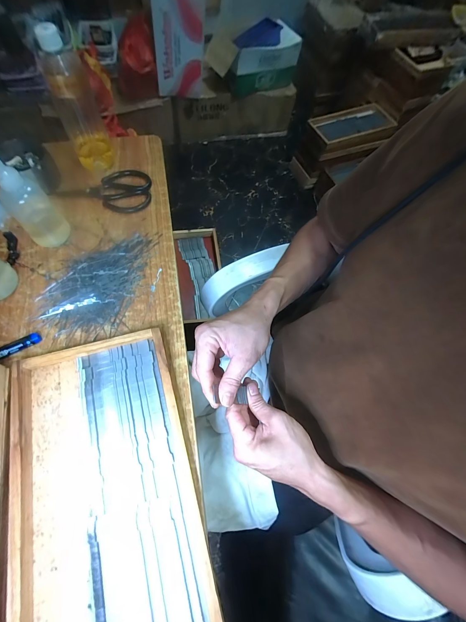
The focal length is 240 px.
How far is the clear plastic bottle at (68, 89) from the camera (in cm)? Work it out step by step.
Opposite edges: (44, 21), (102, 174)
True size ≈ 28.2 cm
Apparent size = √((102 − 44)² + (174 − 21)²) = 164 px
Distance = focal length × true size ÷ apparent size = 240 × 28.2 ÷ 164 = 41.3 cm
